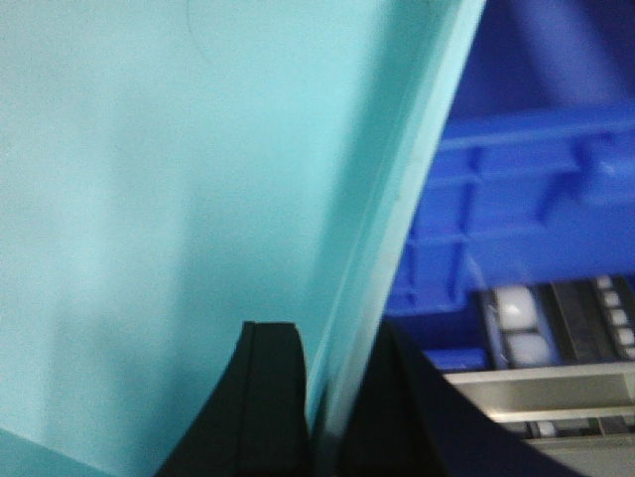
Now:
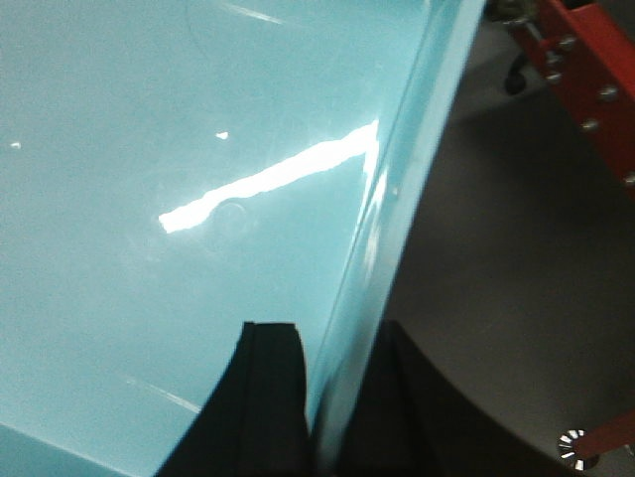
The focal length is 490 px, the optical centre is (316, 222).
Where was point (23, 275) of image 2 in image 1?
[30, 283]
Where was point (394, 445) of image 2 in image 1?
on the gripper
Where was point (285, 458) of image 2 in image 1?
on the gripper
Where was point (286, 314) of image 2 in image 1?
hidden
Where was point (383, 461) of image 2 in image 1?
on the gripper
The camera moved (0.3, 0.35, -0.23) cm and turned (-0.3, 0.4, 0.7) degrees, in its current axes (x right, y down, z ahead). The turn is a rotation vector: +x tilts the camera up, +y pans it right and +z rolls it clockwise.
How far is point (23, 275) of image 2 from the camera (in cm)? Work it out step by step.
Same point in image 1: (30, 283)
Lens distortion: small
With the camera's turn undone = (30, 283) rotated by (0.3, -0.4, -0.7) degrees = (26, 284)
Parallax in y = 284 − 275 = 9 px, too small to triangulate
Estimated depth ≈ 19.7 cm
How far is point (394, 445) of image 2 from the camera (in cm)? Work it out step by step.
Same point in image 1: it moves with the camera, so can't triangulate
Estimated depth ≈ 7.4 cm
